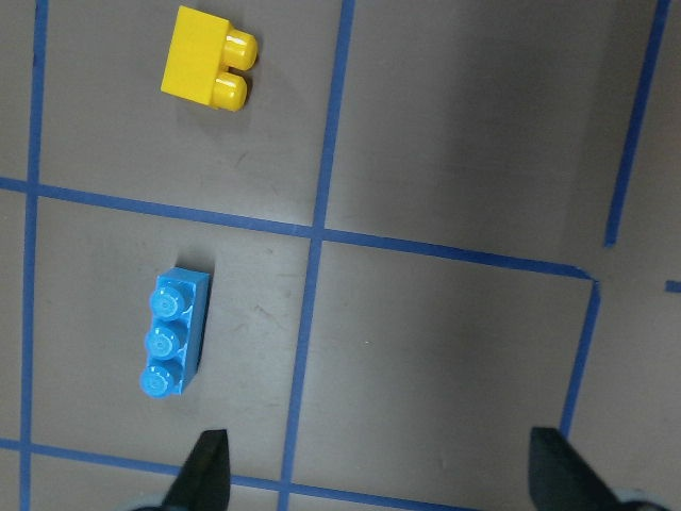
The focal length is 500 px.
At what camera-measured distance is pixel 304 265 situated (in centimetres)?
42.3

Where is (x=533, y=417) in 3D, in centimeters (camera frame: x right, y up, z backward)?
(16.6, -14.8, -44.8)

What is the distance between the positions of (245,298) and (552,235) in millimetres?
265

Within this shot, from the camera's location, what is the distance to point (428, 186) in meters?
0.41

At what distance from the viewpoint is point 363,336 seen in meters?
0.43

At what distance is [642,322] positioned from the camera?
428 millimetres

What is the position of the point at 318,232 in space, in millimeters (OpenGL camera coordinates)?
(-25, 18, -416)

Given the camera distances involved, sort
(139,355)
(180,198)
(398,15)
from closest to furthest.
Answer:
1. (398,15)
2. (180,198)
3. (139,355)

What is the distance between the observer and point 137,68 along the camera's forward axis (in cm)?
38.9

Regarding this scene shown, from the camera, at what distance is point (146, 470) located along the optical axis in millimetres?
466

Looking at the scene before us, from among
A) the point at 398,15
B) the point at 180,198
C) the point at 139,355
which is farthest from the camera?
the point at 139,355

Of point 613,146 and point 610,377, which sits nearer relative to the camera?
point 613,146

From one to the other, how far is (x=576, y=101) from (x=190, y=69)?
0.29 meters

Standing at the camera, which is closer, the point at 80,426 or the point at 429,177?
the point at 429,177

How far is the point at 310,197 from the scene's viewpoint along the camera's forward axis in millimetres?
410

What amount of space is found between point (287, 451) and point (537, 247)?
0.946 ft

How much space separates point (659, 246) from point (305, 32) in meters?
0.34

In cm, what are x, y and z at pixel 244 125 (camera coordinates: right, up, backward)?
(-8.4, 10.3, -39.8)

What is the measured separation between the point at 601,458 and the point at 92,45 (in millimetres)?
560

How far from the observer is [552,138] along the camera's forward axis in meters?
0.40

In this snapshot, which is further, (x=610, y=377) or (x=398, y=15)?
(x=610, y=377)

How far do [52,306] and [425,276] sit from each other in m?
0.33

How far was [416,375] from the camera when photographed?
1.450 feet
